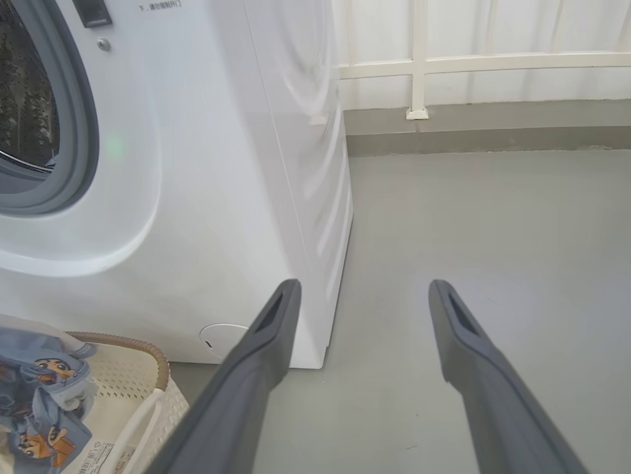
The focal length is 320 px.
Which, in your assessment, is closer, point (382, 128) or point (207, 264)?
point (207, 264)

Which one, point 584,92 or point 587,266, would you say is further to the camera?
point 584,92

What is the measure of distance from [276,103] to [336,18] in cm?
70.3

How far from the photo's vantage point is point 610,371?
36.7cm

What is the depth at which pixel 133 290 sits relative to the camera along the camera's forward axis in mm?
382

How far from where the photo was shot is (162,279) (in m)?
0.359

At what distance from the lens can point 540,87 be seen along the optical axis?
87.5 centimetres

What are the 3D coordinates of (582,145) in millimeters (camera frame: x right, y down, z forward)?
(711, -246, 772)

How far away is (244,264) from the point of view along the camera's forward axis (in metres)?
0.317

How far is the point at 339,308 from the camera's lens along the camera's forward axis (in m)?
0.535

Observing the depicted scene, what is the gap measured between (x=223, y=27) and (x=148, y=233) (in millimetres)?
197

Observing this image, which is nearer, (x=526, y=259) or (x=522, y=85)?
(x=526, y=259)

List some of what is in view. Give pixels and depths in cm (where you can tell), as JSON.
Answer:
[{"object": "pale railing", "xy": [524, 62], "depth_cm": 76.2}, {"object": "grey ring", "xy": [75, 144]}]

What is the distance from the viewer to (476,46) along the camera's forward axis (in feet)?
2.645

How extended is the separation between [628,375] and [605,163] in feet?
1.975

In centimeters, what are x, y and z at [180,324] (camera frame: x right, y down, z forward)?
(-16.3, 10.7, 41.3)

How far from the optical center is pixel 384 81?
90.5cm

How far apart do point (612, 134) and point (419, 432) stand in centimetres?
90.6
